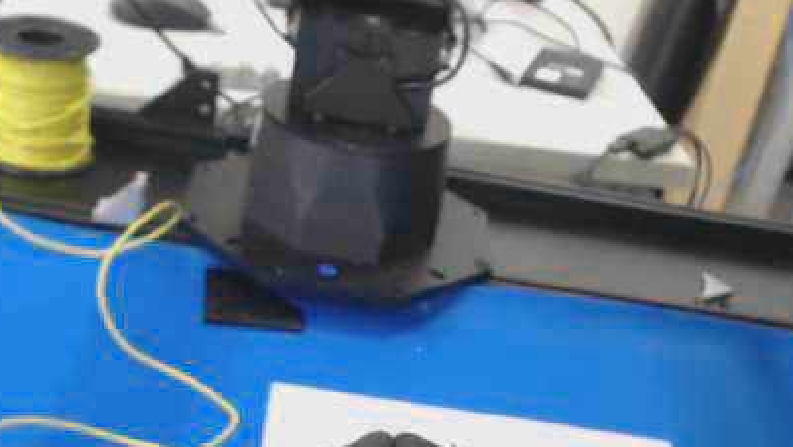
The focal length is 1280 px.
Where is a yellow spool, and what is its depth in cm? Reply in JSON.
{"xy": [42, 93], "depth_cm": 81.5}
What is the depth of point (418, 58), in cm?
66.8
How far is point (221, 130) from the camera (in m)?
0.922
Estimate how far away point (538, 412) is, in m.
0.689
